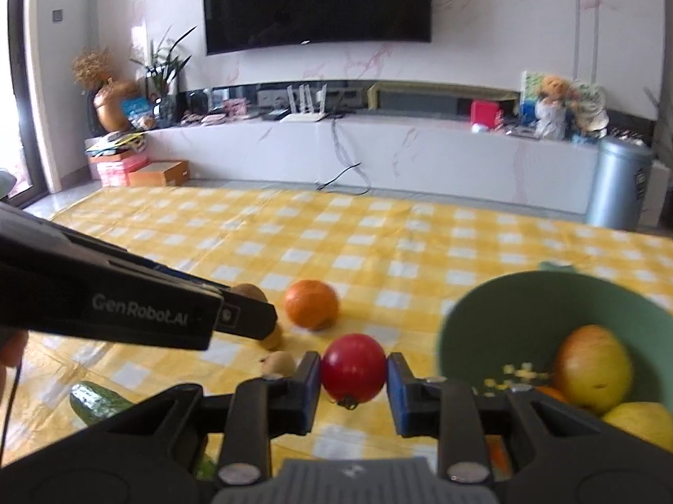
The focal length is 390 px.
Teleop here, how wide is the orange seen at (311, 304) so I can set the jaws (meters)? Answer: Something like 0.049 m.
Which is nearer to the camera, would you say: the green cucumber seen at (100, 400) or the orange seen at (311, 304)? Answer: Pretty sure it's the green cucumber.
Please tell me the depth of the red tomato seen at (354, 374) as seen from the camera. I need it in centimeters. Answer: It's about 13.3 cm away.
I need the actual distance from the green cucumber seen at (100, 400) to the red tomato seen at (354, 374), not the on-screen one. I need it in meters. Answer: Best guess: 0.204 m.
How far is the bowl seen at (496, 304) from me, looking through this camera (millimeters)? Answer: The depth is 260 mm.
